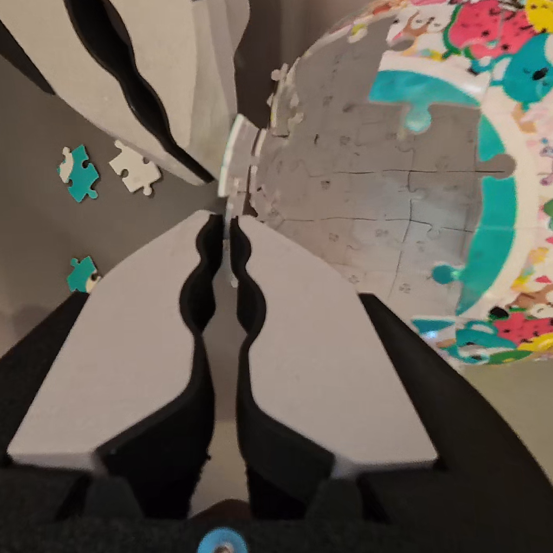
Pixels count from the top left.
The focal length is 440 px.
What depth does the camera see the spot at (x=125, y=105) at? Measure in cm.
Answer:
Close to 12.4 centimetres.
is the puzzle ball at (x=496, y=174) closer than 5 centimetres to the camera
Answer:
no
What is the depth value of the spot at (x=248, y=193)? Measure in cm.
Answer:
It's 13.6 centimetres away.
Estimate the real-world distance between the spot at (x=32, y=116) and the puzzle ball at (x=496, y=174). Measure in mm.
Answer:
Approximately 294 millimetres.
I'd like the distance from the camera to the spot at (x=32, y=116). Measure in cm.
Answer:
Estimated at 27.8 centimetres.
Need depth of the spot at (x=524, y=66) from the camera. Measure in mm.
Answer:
Depth: 100 millimetres.
